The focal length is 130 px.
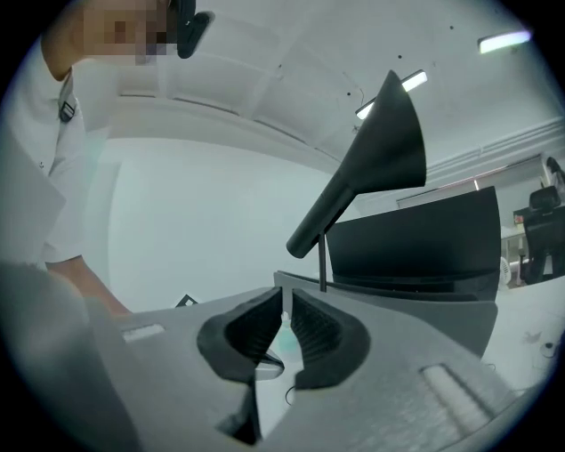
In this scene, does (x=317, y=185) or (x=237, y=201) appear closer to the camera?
(x=237, y=201)

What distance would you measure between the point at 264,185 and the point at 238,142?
0.95 m

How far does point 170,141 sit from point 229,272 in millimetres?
1836

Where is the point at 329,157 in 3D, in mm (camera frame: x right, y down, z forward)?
(1232, -1802, 3169)

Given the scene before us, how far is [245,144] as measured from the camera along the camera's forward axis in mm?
2026

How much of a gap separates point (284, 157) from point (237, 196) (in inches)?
53.42

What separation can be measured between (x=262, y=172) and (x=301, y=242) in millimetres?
1873

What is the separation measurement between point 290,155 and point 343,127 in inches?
54.81

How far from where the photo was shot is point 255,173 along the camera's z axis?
182.9 cm

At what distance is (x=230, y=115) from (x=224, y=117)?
10.9cm

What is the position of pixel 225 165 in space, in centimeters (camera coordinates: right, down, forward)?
(-76.0, -81.1, 162.1)

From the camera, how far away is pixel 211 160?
1530mm

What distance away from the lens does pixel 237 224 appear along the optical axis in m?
1.54

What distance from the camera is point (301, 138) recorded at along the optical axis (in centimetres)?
269.6

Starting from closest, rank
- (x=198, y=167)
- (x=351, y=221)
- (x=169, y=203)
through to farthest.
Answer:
1. (x=351, y=221)
2. (x=169, y=203)
3. (x=198, y=167)

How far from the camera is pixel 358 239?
18.98 inches

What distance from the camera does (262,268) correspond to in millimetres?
1579

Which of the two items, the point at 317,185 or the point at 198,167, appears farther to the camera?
the point at 317,185

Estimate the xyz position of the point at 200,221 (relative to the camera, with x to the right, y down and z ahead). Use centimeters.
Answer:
(-89.8, -5.2, 134.4)

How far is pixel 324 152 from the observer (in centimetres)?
312.3

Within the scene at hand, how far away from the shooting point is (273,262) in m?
1.67

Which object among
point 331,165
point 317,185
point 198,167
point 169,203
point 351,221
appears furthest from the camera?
point 331,165

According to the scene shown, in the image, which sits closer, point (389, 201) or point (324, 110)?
point (324, 110)
